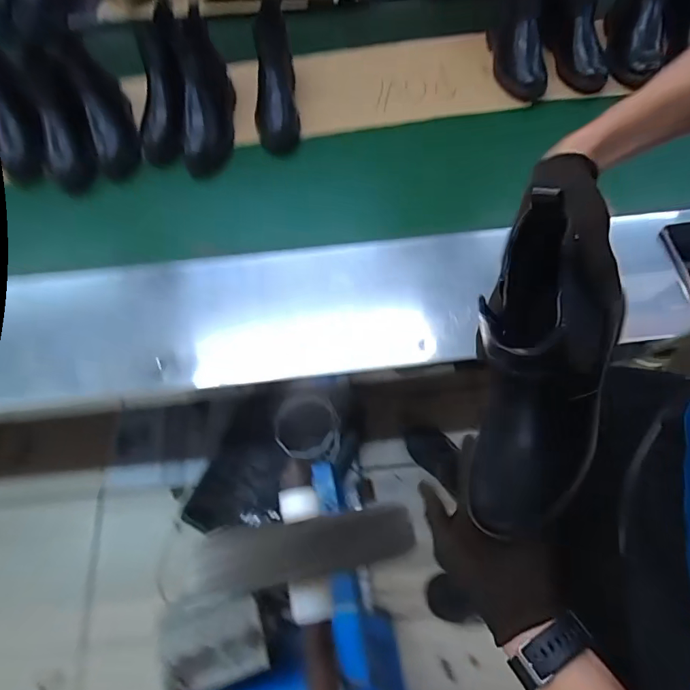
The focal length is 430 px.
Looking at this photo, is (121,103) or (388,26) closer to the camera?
(121,103)

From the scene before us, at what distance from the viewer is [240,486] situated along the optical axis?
3.664 feet

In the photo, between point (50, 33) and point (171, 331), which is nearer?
point (171, 331)

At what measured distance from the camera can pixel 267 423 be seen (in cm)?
115.3

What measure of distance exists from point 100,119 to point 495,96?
814 millimetres

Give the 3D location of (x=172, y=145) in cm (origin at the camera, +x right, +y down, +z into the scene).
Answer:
(-32.9, -37.9, 82.2)

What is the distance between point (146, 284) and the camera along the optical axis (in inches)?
28.57

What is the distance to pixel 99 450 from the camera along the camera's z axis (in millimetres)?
1507

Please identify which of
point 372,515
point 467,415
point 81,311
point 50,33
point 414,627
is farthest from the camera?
point 467,415

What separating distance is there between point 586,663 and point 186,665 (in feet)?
2.69

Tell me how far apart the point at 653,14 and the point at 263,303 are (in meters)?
0.90

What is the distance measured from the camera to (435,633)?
1156mm

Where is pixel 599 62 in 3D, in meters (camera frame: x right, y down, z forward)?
(0.501, -0.557, 0.850)

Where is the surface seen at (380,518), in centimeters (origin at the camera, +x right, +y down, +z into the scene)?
(3.6, 17.6, 43.6)

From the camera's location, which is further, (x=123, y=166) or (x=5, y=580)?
(x=5, y=580)

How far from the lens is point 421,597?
1.18 metres

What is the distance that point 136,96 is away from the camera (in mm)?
940

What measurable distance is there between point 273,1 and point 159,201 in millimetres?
516

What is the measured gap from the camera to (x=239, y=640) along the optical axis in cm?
88.8

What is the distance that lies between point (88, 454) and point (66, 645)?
1.854 feet

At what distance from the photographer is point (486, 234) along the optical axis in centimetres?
72.6

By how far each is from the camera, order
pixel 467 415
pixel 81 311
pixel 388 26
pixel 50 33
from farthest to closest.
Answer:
pixel 467 415 > pixel 388 26 > pixel 50 33 > pixel 81 311

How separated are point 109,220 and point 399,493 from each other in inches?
40.37
